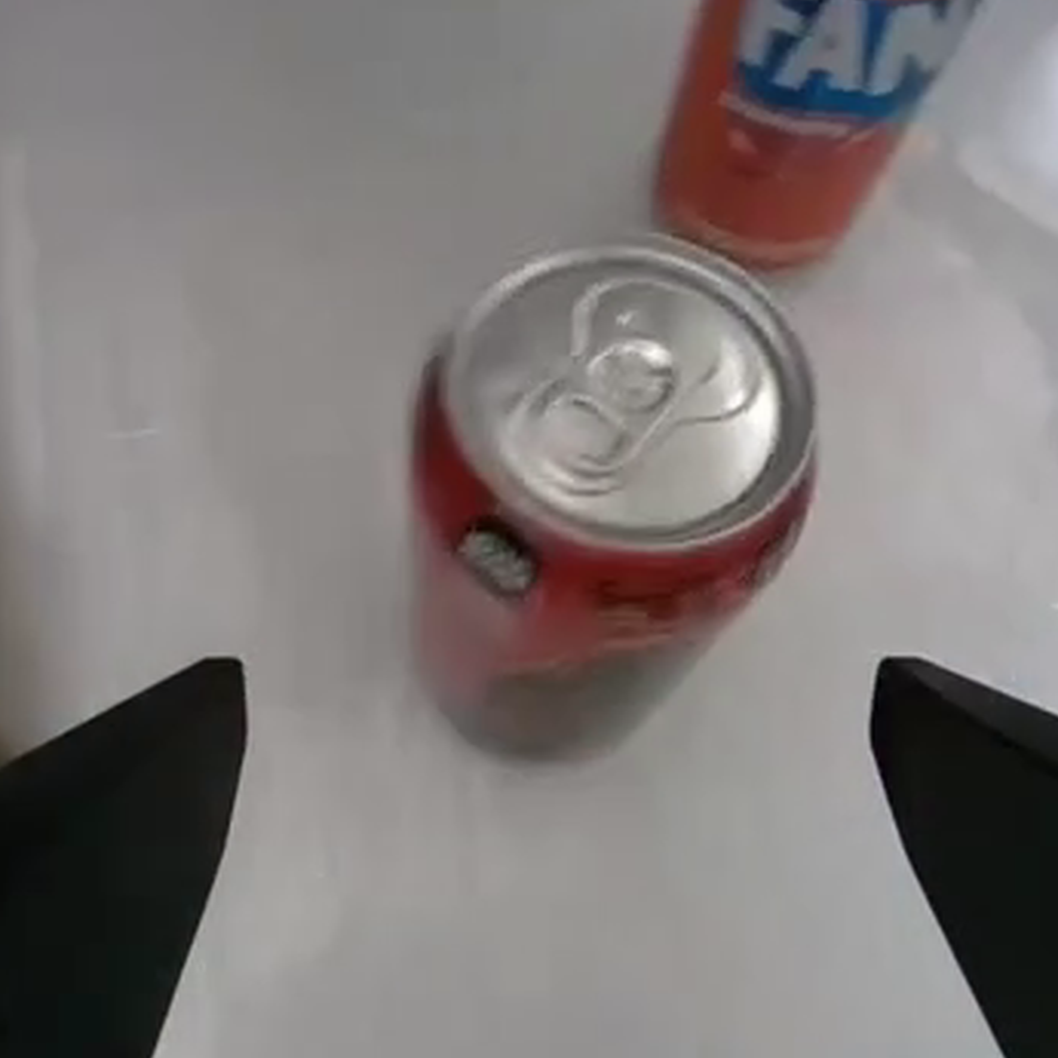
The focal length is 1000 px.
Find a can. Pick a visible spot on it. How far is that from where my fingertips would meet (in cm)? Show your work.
Where the fingertips would meet: at (550, 699), depth ~ 11.0 cm
Can: at (611, 479), depth ~ 13.7 cm
Forward = object depth - fingertip depth = 13.7 - 11.0 = 2.7 cm
Right of the fingertips ~ 1.1 cm
Down from the fingertips ~ -2.5 cm
Total distance = sqrt(forward**2 + right**2 + down**2) = sqrt(2.7**2 + 1.1**2 + (-2.5)**2) = 3.8 cm
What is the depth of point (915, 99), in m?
0.247
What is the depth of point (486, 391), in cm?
14.4
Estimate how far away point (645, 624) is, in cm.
14.4
